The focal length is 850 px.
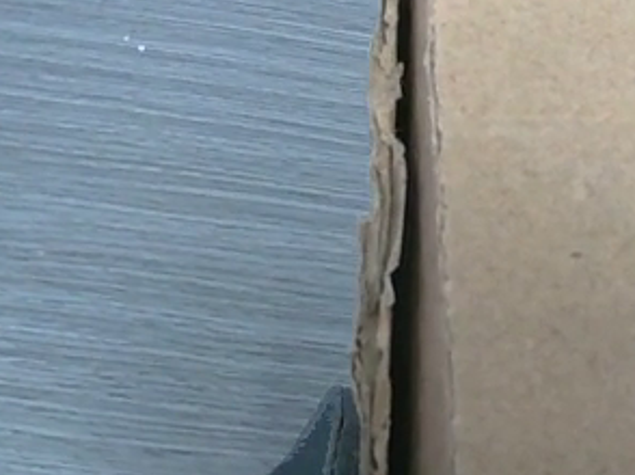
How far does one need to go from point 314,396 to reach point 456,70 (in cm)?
16.4

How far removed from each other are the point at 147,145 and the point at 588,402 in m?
0.23

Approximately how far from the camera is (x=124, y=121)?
287mm

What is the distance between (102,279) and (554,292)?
204mm

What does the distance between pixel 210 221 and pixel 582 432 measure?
0.21 metres

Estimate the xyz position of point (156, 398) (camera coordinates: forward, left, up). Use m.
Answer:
(0.241, 0.045, -0.046)

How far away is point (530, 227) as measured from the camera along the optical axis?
7.9cm

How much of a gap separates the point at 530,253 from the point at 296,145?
0.696 feet

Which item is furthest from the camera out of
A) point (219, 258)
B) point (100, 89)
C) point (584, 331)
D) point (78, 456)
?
point (100, 89)

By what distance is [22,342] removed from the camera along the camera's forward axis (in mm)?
249

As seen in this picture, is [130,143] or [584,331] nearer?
[584,331]

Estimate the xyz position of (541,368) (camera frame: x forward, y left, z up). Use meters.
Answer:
(0.068, -0.019, -0.011)

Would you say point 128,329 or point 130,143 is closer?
point 128,329

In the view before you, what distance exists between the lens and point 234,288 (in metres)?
0.26

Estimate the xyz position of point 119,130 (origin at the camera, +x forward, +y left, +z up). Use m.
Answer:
(0.285, 0.063, 0.034)

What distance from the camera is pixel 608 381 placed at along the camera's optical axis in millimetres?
67

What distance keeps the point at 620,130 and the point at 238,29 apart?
23.8 cm

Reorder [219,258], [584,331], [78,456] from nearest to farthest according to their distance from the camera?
[584,331]
[78,456]
[219,258]

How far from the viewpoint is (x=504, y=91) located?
0.09 m

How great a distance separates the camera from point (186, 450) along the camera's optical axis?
0.769 feet

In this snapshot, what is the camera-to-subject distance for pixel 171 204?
27.3 cm

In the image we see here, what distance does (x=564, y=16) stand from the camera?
0.10 m
